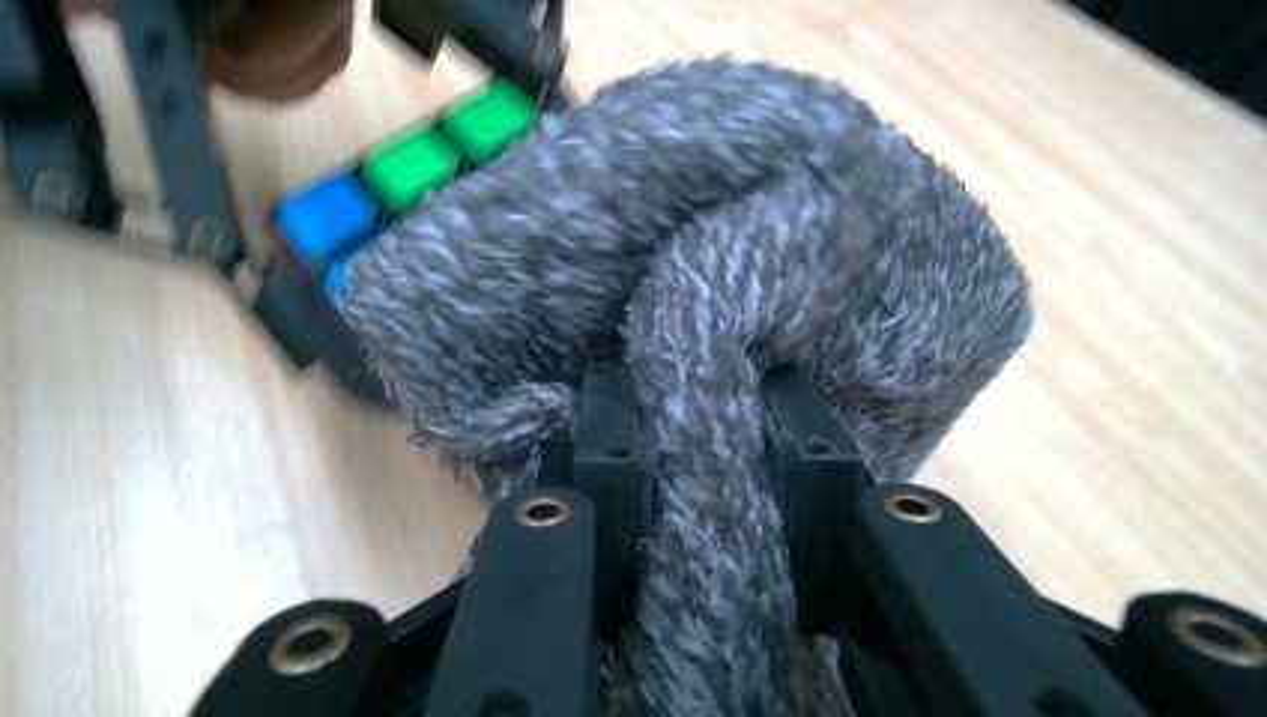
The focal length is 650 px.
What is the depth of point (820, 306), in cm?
9.2
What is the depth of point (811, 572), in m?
0.077
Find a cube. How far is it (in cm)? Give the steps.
Pixel: (404, 186)
Endpoints: (375, 191), (446, 141)
Apparent span = sqrt((446 - 375)^2 + (191 - 141)^2) = 87 px
True span: about 1.7 cm
Distance from the camera = focal length * true span / apparent span = 650 * 1.7 / 87 = 12.7 cm
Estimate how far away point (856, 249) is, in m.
0.094
